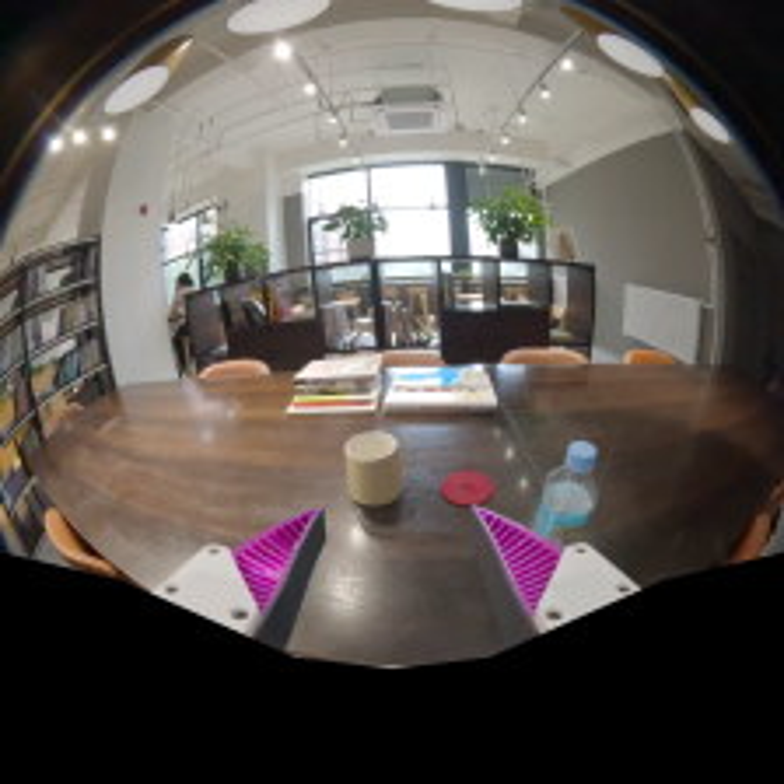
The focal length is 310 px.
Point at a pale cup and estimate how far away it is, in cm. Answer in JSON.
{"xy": [372, 470], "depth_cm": 42.7}
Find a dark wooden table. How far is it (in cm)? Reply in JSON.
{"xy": [211, 456], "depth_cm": 60.0}
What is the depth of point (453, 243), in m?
5.515
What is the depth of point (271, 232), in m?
5.143
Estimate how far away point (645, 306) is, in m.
2.642
